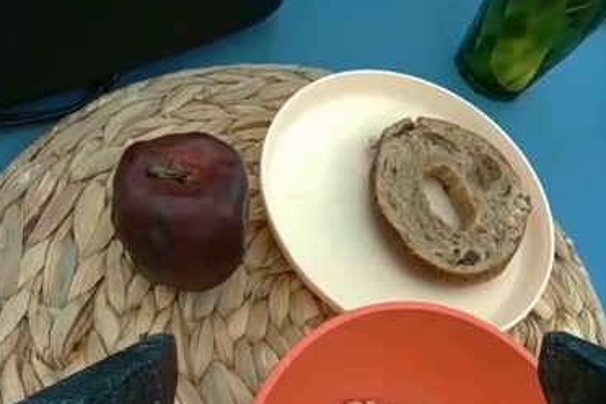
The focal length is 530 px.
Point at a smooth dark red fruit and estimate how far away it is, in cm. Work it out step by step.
Position in the image: (181, 183)
Edge pixels: (180, 134), (180, 289)
Span in pixels = 289 - 134 = 155 px
Physical span: about 6.6 cm
Distance = focal length * physical span / span in pixels = 530 * 6.6 / 155 = 22.6 cm
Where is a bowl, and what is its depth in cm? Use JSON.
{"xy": [412, 357], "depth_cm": 23.5}
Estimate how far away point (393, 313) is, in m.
0.212
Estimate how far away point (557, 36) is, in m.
0.358
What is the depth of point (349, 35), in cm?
39.4
